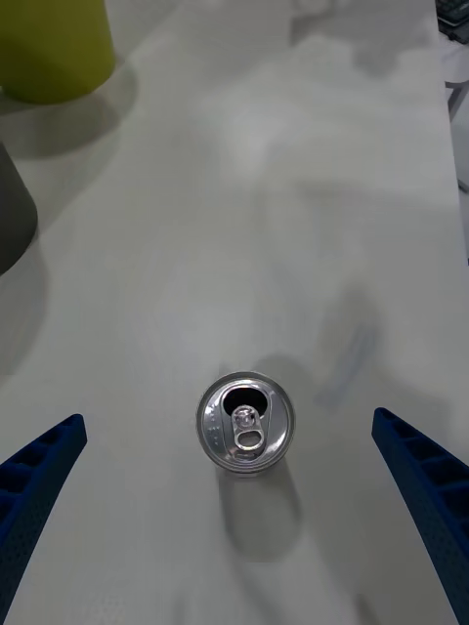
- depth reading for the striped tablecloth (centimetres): no striped tablecloth visible
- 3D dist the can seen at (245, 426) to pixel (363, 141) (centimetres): 37.4
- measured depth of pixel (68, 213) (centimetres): 40.1
